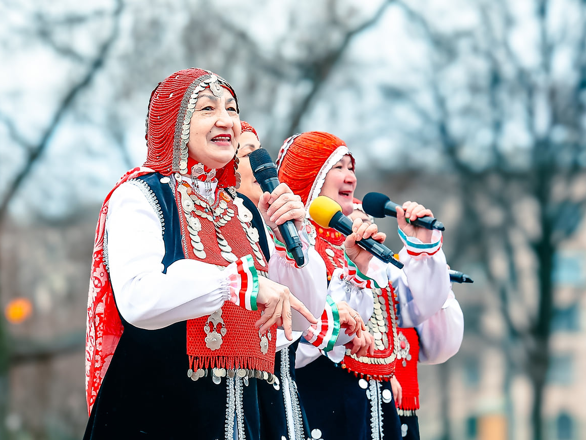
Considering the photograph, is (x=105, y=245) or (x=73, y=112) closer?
(x=105, y=245)

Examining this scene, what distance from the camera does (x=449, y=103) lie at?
24729 mm

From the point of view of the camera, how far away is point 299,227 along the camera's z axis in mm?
5254

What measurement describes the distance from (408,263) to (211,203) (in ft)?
6.23

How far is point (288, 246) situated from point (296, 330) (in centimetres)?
63

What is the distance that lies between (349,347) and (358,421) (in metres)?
0.44

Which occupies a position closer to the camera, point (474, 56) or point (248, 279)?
point (248, 279)

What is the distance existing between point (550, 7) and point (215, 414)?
20.5m

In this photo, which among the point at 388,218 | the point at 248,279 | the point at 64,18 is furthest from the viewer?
the point at 388,218

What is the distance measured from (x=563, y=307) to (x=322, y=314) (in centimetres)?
1936

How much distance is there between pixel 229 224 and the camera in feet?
17.4

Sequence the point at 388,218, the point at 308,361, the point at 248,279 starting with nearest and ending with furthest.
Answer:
the point at 248,279 < the point at 308,361 < the point at 388,218

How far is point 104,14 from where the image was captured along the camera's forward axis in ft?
73.2

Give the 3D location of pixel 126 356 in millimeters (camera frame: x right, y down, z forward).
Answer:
(-485, 396, 4771)

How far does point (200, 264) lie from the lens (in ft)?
14.9

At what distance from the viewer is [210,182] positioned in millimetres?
5368

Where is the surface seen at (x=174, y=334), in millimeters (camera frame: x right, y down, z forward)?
(-344, 331, 4751)

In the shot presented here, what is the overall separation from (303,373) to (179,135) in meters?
1.95

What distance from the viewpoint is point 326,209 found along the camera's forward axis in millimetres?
6148

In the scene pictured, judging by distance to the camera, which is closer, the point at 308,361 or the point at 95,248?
the point at 95,248

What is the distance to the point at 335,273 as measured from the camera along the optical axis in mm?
7054

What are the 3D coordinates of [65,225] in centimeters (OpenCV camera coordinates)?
(-319, 8, 2301)

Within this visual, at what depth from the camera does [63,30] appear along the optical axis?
852 inches
